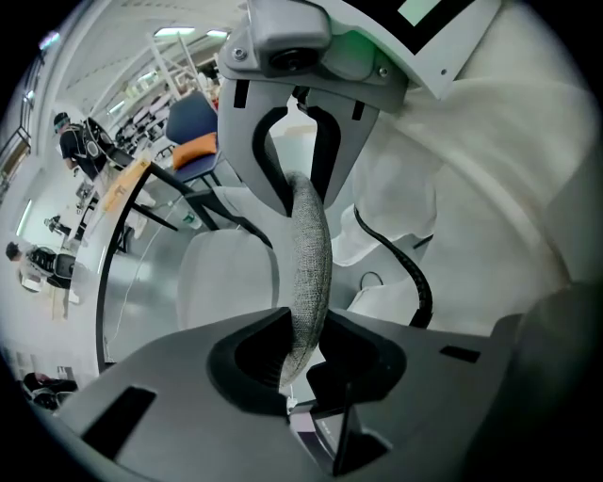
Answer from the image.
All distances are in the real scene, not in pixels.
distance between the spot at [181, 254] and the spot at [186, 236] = 17.0 cm
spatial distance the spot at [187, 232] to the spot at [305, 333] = 148.5 cm
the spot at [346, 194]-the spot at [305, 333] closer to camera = The spot at [305, 333]
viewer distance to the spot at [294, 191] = 10.8 cm
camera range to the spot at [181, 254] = 103.0 cm
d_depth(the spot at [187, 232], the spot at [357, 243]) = 61.3 cm
